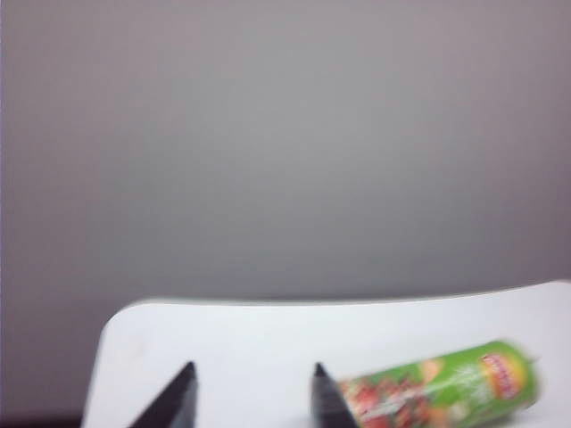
Prompt: What is the distance between the camera and the desk at (268, 325)? (Unit: cm) No need to be exact.
Response: 48

Prompt: Find the real distance, not the image one, between the point at (549, 358) and the tub at (446, 388). (Unit: cm) No need to be exact.
Response: 23

Prompt: Please tell me the depth of the tub at (446, 388) as seen from the camera. (Unit: cm) No need to be exact.
Response: 34

Prompt: which of the point at (363, 62) and the point at (379, 314) does the camera see from farther away
Response: point at (363, 62)

Prompt: Work out how far the point at (187, 409) is from the camera's viewpoint. (Unit: cm) No need to be exact.
Response: 9

Prompt: Can you estimate how far the desk at (268, 325) is from the point at (187, 409)? (Unit: cm) No need to be exact.
Response: 40

